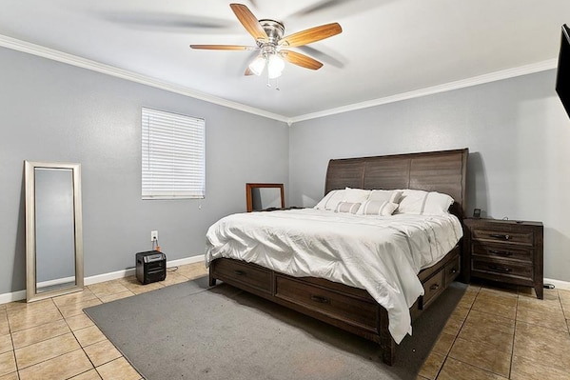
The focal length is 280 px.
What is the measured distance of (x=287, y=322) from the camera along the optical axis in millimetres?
2320

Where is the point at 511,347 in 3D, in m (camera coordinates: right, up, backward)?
(1.59, -1.11, -1.92)

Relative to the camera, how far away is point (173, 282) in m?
3.30

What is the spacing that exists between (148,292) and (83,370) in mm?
1284

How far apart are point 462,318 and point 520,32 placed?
2607mm

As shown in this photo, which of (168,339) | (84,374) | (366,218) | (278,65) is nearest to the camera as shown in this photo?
(84,374)

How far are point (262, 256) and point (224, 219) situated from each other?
2.40 ft

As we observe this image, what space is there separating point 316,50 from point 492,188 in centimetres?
271

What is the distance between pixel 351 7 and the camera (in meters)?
2.19

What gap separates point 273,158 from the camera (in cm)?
533

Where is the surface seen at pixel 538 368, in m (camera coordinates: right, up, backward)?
(1.57, -1.11, -1.69)

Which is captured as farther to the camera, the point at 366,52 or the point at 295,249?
the point at 366,52

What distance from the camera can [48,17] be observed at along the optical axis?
93.8 inches

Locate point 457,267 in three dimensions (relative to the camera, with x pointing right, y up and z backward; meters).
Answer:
(1.95, -0.87, -3.10)

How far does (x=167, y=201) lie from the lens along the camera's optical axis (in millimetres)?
3874

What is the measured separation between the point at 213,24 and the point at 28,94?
6.77 feet

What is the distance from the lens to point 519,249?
289 centimetres

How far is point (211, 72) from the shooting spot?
135 inches

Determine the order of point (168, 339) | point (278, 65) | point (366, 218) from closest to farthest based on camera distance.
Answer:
point (168, 339) → point (278, 65) → point (366, 218)

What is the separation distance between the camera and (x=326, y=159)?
16.6 feet

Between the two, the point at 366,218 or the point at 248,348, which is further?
the point at 366,218

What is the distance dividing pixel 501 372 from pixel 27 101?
4533 mm

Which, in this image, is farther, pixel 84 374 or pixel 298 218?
pixel 298 218
